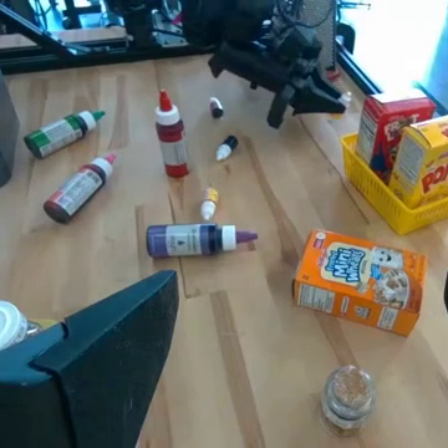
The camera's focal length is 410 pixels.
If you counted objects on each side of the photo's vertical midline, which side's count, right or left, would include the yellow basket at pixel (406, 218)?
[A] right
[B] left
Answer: [A] right
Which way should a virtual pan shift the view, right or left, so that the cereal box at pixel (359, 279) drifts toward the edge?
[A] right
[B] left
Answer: [B] left
